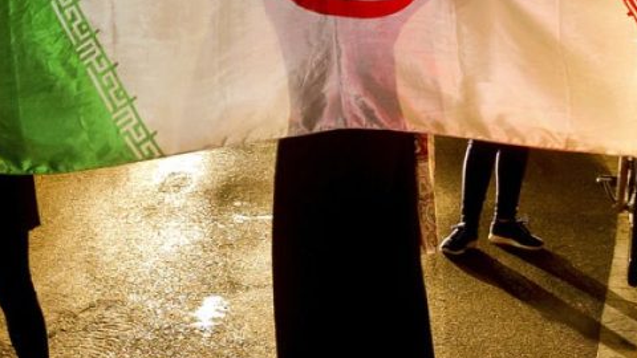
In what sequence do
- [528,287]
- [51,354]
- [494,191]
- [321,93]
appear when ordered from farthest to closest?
[494,191] → [528,287] → [51,354] → [321,93]

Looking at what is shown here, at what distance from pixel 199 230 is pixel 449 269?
79.2 inches

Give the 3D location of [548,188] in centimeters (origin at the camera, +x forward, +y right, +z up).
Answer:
(980, 195, -8)

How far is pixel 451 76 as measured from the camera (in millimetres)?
3491

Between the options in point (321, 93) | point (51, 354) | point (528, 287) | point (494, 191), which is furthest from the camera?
point (494, 191)

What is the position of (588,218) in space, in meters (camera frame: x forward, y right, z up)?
(8.85, 2.06, -0.30)

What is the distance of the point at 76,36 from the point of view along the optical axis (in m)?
3.47

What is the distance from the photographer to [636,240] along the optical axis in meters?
6.82

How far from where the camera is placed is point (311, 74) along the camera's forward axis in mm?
3424

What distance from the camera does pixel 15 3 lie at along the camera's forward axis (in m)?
3.47

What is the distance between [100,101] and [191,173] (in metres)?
7.11

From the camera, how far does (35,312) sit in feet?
15.8

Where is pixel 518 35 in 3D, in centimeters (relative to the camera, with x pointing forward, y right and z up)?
(352, 61, 44)

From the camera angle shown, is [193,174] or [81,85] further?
[193,174]

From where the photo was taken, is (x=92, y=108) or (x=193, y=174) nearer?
(x=92, y=108)

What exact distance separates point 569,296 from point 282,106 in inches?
160

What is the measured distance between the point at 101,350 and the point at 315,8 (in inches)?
124

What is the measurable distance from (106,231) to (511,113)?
17.6 feet

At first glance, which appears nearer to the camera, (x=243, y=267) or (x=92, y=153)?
(x=92, y=153)

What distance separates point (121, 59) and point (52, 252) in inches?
180

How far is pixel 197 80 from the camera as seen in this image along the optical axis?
3.48 meters

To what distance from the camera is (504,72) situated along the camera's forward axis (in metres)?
3.52

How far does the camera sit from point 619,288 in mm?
7212
